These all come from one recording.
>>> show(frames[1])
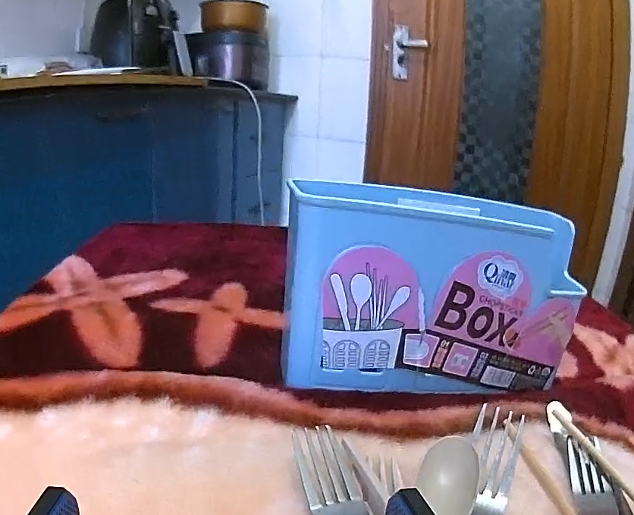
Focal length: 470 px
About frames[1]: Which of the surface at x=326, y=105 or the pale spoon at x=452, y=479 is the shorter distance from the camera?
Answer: The pale spoon at x=452, y=479
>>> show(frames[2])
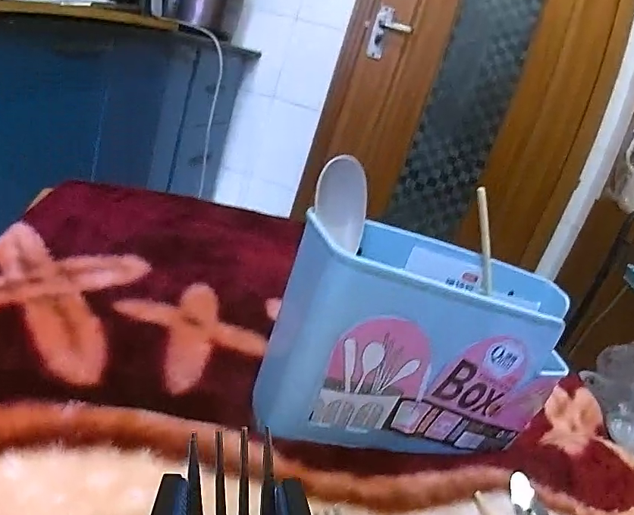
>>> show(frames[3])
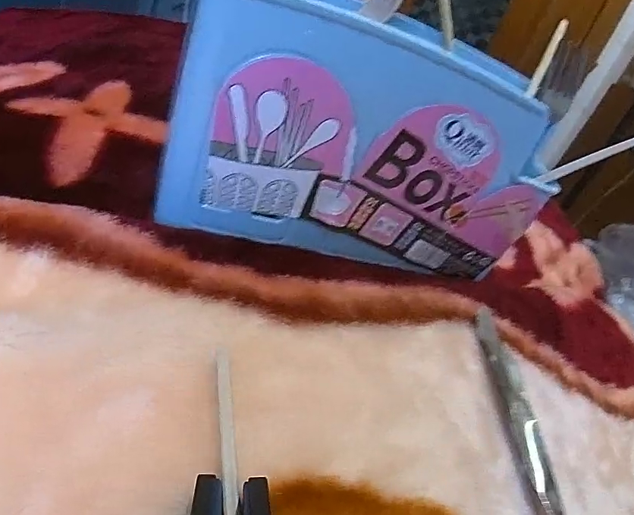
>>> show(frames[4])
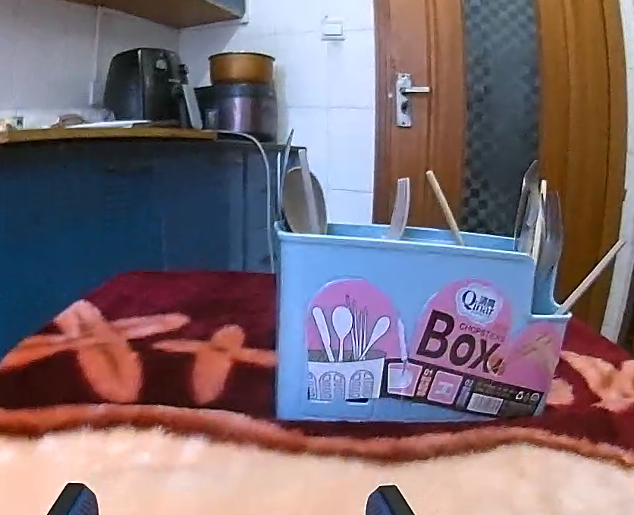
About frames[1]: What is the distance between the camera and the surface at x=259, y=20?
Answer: 1.4 m
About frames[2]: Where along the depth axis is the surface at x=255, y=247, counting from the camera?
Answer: 0.4 m
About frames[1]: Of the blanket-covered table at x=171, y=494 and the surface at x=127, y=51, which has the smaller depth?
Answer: The blanket-covered table at x=171, y=494
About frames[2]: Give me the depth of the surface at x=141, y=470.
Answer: 0.2 m
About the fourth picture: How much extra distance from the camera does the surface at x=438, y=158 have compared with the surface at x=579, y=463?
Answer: 1.2 m
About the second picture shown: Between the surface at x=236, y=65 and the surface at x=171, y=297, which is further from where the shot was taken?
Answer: The surface at x=236, y=65
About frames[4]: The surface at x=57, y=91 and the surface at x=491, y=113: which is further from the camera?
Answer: The surface at x=491, y=113
